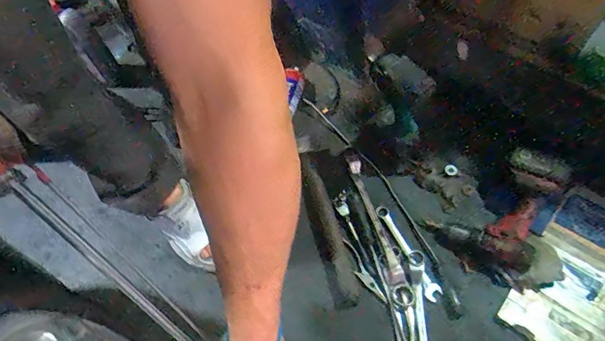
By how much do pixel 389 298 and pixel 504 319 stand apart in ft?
0.709

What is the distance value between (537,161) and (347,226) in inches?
15.53

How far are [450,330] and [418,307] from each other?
0.224ft

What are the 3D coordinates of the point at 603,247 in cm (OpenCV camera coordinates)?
(61.8, 15.8, 83.8)

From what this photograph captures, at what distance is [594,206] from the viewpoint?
0.794 meters

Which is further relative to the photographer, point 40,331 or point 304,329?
point 304,329

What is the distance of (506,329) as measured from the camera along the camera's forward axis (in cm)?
75.9

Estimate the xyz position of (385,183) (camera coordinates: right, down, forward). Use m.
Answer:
(0.190, 0.031, 0.935)

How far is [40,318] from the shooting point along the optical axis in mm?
434

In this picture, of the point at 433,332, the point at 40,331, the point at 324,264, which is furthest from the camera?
the point at 324,264

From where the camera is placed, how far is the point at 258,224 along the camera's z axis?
310mm

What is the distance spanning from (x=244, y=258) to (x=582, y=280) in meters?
0.774

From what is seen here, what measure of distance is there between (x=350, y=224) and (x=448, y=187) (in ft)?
0.778

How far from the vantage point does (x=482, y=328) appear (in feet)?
2.505

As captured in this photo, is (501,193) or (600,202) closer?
(600,202)

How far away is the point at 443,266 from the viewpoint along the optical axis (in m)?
0.830

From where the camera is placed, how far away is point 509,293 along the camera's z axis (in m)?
0.792

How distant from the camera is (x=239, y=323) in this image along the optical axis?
1.184 feet

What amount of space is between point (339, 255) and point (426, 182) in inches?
10.23

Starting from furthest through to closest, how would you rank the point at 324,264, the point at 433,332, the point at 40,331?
the point at 324,264 > the point at 433,332 > the point at 40,331

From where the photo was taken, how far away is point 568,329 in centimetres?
76.1

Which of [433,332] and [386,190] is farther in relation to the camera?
[386,190]

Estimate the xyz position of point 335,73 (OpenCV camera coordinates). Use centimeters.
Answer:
(8.1, -24.0, 100.9)
